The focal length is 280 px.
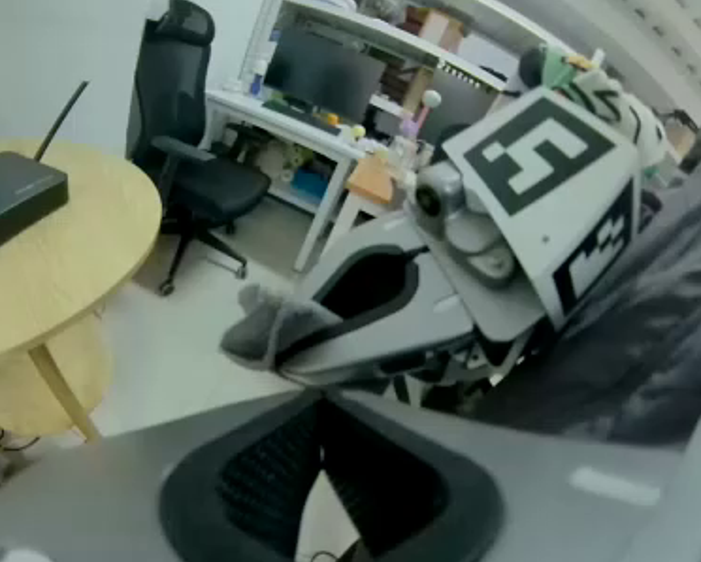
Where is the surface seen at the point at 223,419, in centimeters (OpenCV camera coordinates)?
(-3.9, 4.4, 7.9)

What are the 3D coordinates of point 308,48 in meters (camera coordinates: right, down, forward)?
(-0.200, -1.262, 1.250)

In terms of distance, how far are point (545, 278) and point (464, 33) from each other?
2.310 meters

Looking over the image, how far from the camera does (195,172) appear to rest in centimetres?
105.3

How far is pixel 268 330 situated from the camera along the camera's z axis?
121mm

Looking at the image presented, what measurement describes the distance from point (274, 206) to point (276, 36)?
119.6 centimetres

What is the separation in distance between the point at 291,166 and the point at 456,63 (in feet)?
4.514

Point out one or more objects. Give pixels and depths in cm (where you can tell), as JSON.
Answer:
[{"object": "table", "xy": [29, 310]}, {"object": "cloth", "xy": [262, 330], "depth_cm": 12.1}]

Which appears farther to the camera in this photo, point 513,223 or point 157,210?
point 157,210

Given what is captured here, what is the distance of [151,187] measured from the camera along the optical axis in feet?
1.419

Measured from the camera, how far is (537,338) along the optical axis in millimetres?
125

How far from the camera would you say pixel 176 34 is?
743 millimetres

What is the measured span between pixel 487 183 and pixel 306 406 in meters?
0.114

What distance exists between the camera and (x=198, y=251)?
120.6 centimetres

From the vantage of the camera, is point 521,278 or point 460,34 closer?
point 521,278

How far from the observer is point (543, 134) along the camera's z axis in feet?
0.344

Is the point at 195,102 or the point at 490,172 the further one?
the point at 195,102

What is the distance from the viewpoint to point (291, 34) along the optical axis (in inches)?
47.62
